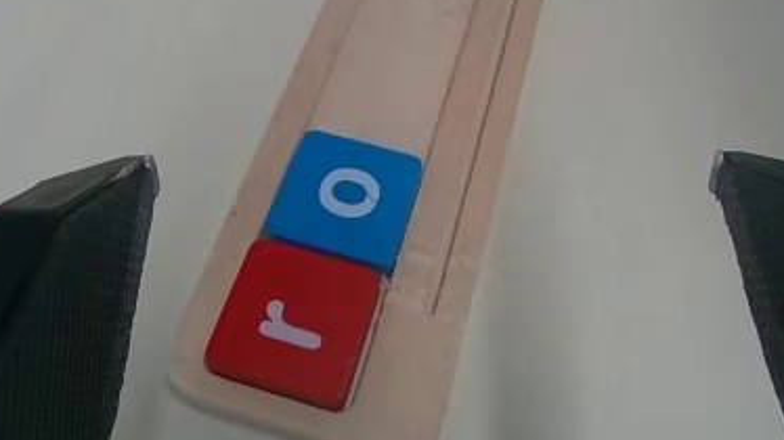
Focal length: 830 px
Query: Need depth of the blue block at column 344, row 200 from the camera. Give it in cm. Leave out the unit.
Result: 17.2
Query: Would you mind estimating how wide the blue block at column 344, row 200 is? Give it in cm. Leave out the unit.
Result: 2.8
